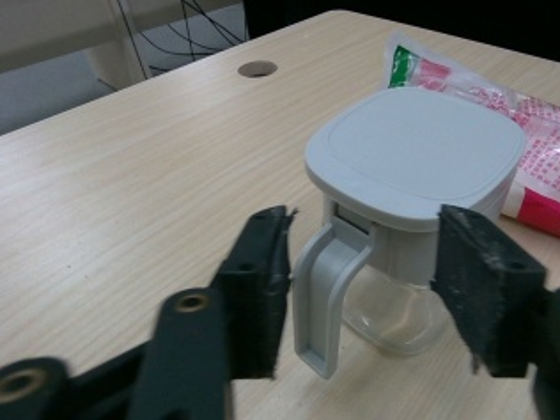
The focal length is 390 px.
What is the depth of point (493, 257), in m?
0.075
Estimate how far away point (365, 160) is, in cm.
14.8
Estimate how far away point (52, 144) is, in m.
0.363
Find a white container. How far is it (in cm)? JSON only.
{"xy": [417, 151], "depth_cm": 15.1}
